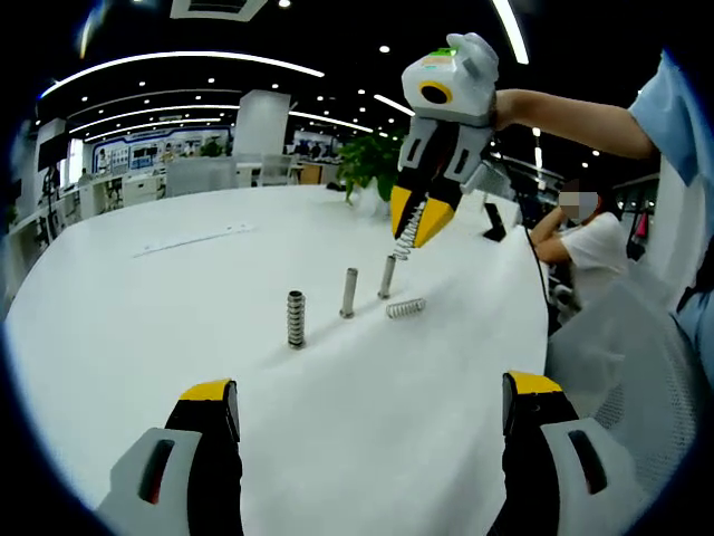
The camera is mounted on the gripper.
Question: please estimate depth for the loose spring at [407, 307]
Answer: The camera is 0.294m from the loose spring at [407, 307].

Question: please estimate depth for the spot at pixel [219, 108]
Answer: The camera is 4.205m from the spot at pixel [219, 108].

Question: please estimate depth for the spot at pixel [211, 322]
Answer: The camera is 0.214m from the spot at pixel [211, 322].

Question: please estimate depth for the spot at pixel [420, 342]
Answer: The camera is 0.249m from the spot at pixel [420, 342].

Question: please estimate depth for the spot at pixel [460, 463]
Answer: The camera is 0.122m from the spot at pixel [460, 463].

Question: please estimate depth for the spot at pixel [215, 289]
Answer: The camera is 0.266m from the spot at pixel [215, 289].

